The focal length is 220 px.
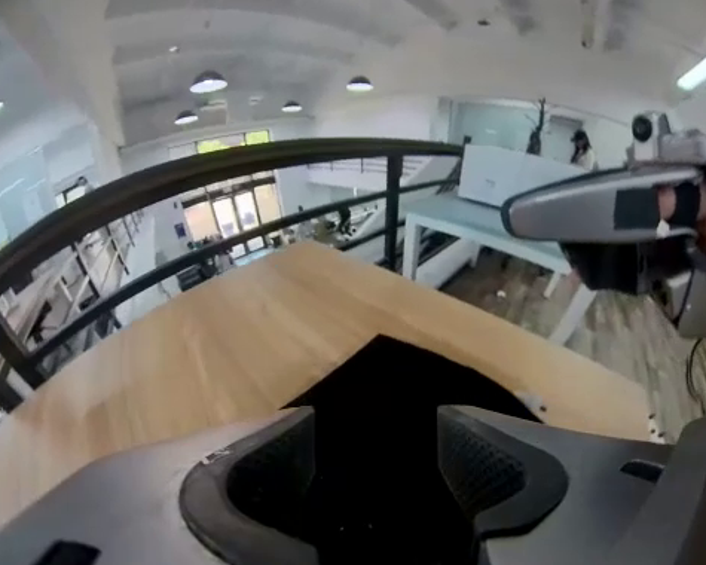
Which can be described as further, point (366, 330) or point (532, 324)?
point (532, 324)

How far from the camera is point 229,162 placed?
0.497 metres

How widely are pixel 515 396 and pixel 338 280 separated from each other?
0.347 meters

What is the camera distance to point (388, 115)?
5157mm

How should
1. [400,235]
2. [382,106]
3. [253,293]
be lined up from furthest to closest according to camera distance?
[382,106], [400,235], [253,293]

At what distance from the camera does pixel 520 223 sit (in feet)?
0.319

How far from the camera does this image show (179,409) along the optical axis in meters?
0.224

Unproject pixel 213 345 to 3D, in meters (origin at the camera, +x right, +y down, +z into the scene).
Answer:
(-0.216, 0.093, 0.313)

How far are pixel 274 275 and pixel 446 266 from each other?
1514 mm

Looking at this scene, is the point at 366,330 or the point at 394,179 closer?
the point at 366,330

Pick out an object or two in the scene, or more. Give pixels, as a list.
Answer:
- black bag (393, 397)

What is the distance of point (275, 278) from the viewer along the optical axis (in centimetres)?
46.2

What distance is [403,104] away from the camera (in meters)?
4.809

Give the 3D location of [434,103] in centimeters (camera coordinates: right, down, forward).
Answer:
(184.3, -436.1, 445.0)

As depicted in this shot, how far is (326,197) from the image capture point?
7.592m

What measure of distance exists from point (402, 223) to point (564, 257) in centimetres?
75.7

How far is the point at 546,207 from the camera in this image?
85 millimetres

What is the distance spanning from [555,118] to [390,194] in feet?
17.808
